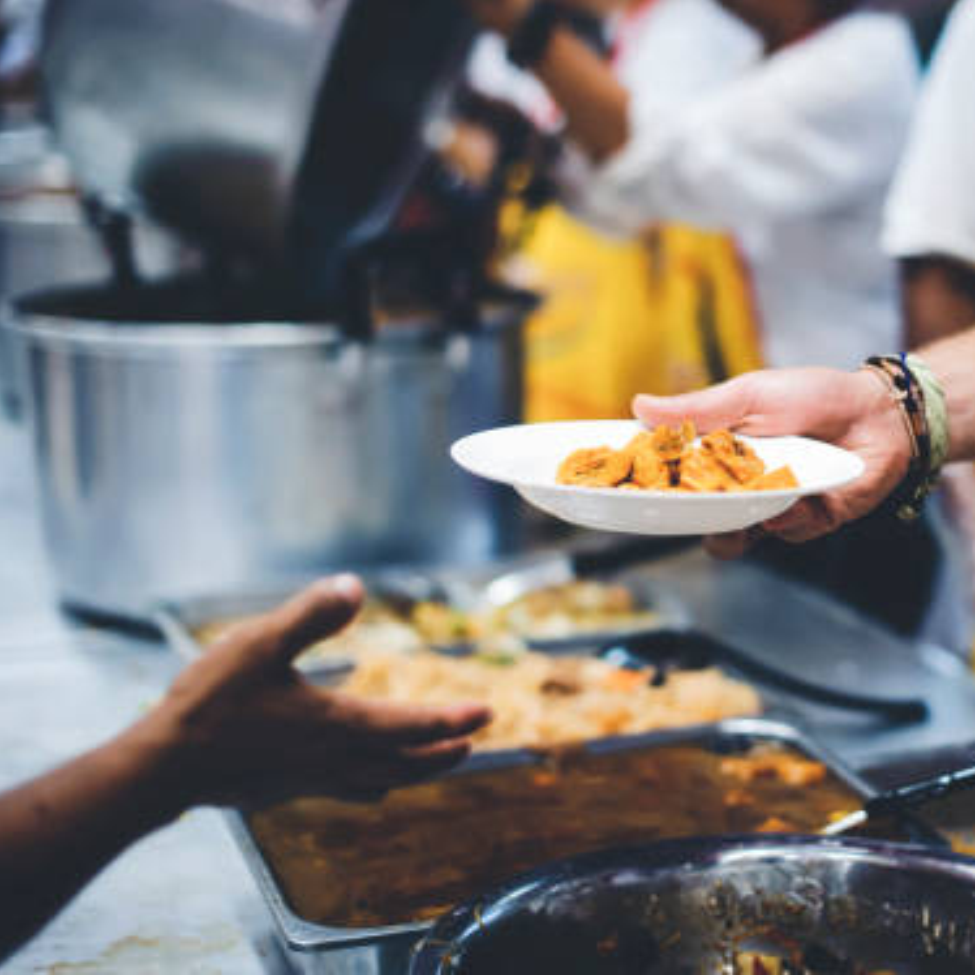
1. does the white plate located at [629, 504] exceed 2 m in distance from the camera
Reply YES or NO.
NO
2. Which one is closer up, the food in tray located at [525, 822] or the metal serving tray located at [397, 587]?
the food in tray
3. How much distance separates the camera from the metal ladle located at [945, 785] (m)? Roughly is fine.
about 1.2 m
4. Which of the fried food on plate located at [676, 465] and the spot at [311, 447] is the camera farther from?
the spot at [311, 447]
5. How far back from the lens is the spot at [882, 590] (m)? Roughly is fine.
about 2.3 m
